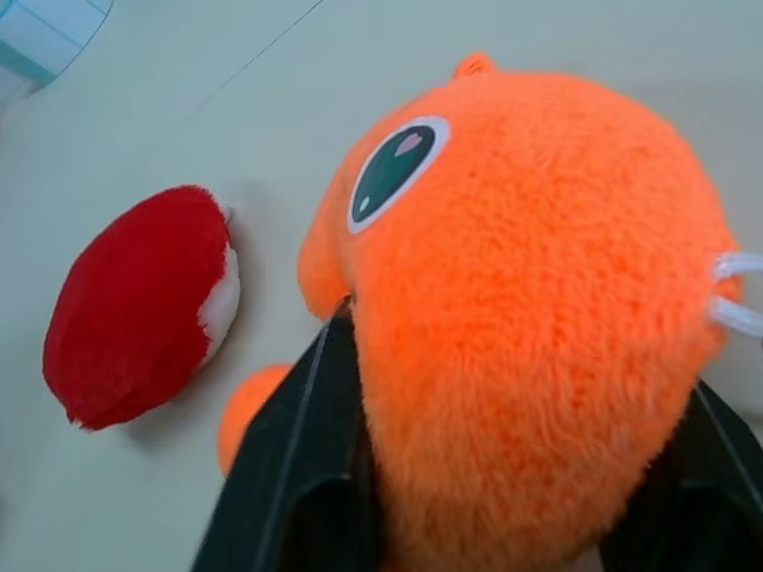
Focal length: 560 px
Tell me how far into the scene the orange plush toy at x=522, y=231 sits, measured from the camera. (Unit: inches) 2.4 inches
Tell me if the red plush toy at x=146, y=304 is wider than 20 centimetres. no
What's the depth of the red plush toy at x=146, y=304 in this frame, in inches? 6.2 inches
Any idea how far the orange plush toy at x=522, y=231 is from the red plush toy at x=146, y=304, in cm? 13.5 centimetres
